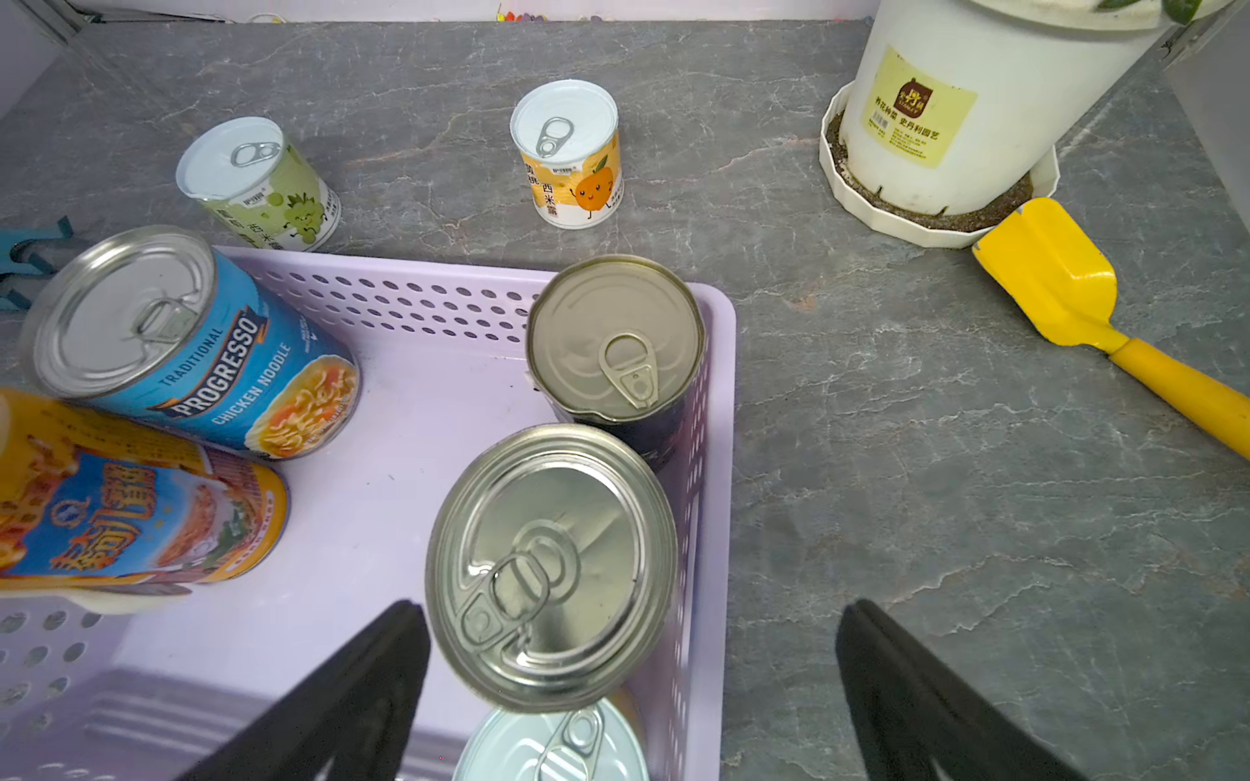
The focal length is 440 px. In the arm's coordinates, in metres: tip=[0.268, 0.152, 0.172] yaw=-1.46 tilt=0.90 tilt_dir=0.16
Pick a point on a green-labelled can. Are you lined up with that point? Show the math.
Green-labelled can: pixel (245, 172)
Going straight down, the gripper lands at: (640, 620)
Gap right in the picture ≈ -0.275 m
Gap up in the picture ≈ 0.254 m
Picture right, in the arm's axes = (cos(yaw), sin(yaw)) = (cos(-1.46), sin(-1.46)) = (0.111, -0.994)
Picture up, in the arm's axes = (-sin(yaw), cos(yaw)) = (0.994, 0.111)
Move = gap right × picture right + gap up × picture up = -0.275 × (0.111, -0.994) + 0.254 × (0.994, 0.111) = (0.222, 0.302) m
Goal = tip + move = (0.268, 0.152) + (0.222, 0.302) = (0.490, 0.454) m
Length of the move = √(0.222² + 0.302²) = 0.375 m
Lined up (within 0.02 m)? 0.375 ≥ 0.02, so no
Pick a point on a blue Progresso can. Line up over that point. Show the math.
Blue Progresso can: pixel (158, 337)
Going straight down, the gripper lands at: (640, 620)
Gap right in the picture ≈ -0.212 m
Gap up in the picture ≈ 0.102 m
Picture right, in the arm's axes = (cos(yaw), sin(yaw)) = (cos(-1.46), sin(-1.46)) = (0.111, -0.994)
Picture up, in the arm's axes = (-sin(yaw), cos(yaw)) = (0.994, 0.111)
Move = gap right × picture right + gap up × picture up = -0.212 × (0.111, -0.994) + 0.102 × (0.994, 0.111) = (0.078, 0.222) m
Goal = tip + move = (0.268, 0.152) + (0.078, 0.222) = (0.346, 0.374) m
Length of the move = √(0.078² + 0.222²) = 0.235 m
Already lined up (within 0.02 m)? 0.235 ≥ 0.02, so no
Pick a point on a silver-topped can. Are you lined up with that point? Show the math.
Silver-topped can: pixel (553, 541)
Going straight down, the gripper lands at: (640, 620)
Gap right in the picture ≈ -0.030 m
Gap up in the picture ≈ 0.023 m
Picture right, in the arm's axes = (cos(yaw), sin(yaw)) = (cos(-1.46), sin(-1.46)) = (0.111, -0.994)
Picture up, in the arm's axes = (-sin(yaw), cos(yaw)) = (0.994, 0.111)
Move = gap right × picture right + gap up × picture up = -0.030 × (0.111, -0.994) + 0.023 × (0.994, 0.111) = (0.020, 0.032) m
Goal = tip + move = (0.268, 0.152) + (0.020, 0.032) = (0.288, 0.184) m
Length of the move = √(0.020² + 0.032²) = 0.038 m
Lined up (within 0.02 m)? 0.038 ≥ 0.02, so no
